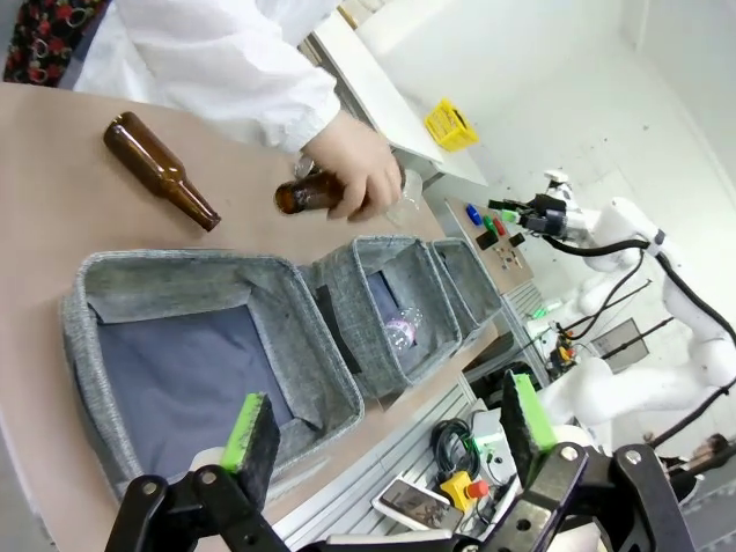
Is it the point at 95,72 or the point at 587,17 that's closer to the camera?
1. the point at 95,72 2. the point at 587,17
=> 1.
Tell me if the point at 493,248 is beyond 1 metre from the camera.
1. No 2. Yes
=> 2.
Work out how far the point at 530,125 is from the point at 493,248.
1. 0.79 metres 2. 1.44 metres
=> 2.
